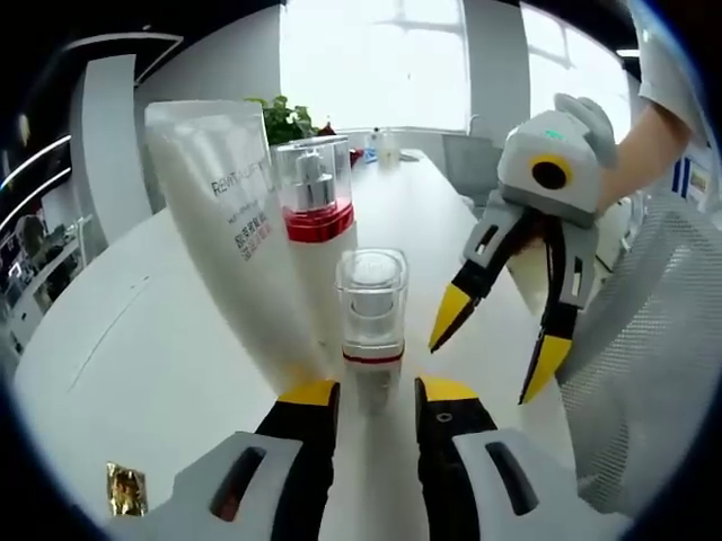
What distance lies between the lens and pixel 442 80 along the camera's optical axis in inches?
63.70

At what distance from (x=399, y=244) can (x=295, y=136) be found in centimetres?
59.7

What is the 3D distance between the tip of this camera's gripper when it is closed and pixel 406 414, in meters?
0.068

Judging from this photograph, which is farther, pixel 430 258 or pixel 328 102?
pixel 328 102

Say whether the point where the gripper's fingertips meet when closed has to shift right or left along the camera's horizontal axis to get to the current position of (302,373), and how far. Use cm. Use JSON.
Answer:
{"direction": "left", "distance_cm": 2.9}

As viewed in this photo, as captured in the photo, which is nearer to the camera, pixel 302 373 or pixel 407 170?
pixel 302 373

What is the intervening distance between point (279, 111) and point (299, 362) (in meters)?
0.872

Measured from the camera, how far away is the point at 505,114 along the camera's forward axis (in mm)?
1648

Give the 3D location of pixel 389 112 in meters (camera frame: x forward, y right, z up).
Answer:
(1.885, 0.222, 1.490)

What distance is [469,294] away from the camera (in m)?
0.155

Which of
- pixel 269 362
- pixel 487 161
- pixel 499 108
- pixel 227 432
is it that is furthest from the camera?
pixel 499 108

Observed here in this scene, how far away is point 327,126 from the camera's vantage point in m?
0.822

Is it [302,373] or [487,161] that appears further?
[487,161]

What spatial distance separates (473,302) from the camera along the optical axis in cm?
15.4

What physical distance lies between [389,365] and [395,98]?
2374mm

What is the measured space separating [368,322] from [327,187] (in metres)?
0.070

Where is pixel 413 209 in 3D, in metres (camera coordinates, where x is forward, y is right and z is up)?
(0.486, 0.100, 0.130)

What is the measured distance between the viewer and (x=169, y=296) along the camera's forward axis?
26.7cm

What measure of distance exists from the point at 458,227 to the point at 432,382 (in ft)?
1.187

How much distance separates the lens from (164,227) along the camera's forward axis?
0.552m

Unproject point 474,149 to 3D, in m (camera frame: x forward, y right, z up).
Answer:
(1.304, 0.707, 0.794)

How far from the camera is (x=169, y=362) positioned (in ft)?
0.578

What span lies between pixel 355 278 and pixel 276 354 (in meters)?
0.048

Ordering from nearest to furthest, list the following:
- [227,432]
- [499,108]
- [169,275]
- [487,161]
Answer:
[227,432], [169,275], [487,161], [499,108]

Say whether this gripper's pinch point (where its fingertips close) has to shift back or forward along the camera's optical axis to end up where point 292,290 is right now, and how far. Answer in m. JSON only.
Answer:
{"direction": "back", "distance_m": 0.024}

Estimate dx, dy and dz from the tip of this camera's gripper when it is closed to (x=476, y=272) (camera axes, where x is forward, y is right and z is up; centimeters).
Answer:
(3.4, 8.1, 4.9)

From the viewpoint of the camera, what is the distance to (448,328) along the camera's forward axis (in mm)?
155
